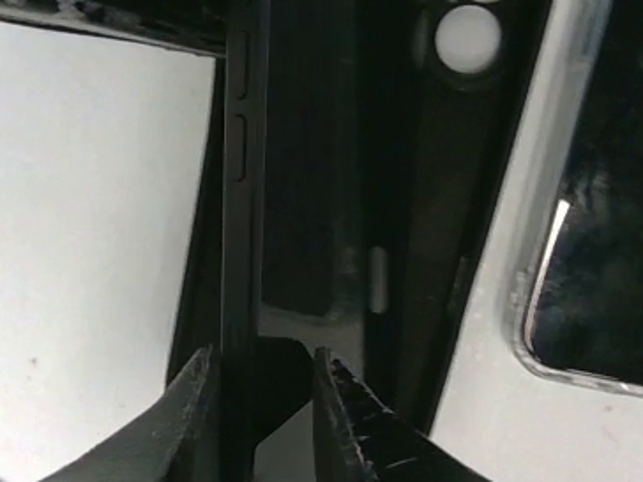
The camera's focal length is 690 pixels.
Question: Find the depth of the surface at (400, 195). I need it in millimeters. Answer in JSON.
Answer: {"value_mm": 183}

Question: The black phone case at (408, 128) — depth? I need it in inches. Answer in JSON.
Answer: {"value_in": 7.2}

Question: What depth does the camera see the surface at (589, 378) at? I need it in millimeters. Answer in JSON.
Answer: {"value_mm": 189}

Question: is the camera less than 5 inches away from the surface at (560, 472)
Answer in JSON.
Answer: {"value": false}

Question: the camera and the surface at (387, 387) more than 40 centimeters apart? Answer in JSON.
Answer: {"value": false}

